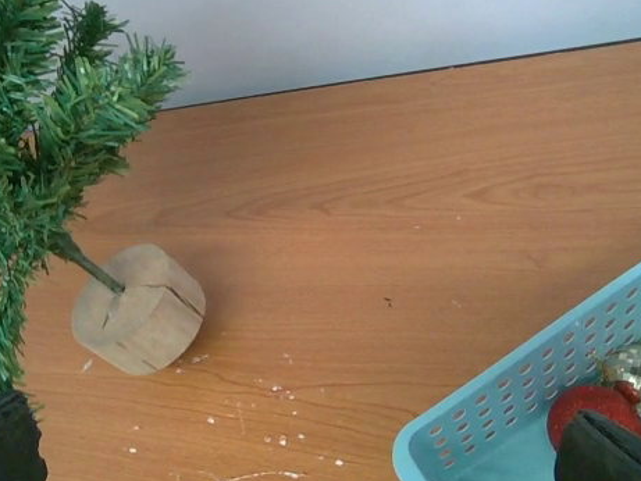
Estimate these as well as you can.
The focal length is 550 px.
> Estimate how far from the lens the spot at pixel (138, 224) is.
About 59.8 cm
> Depth of the spot at pixel (269, 163) from the viewer?
About 59.6 cm
> Tell me: the spot at pixel (440, 299) or the spot at pixel (15, 50), which is nearer the camera?
The spot at pixel (15, 50)
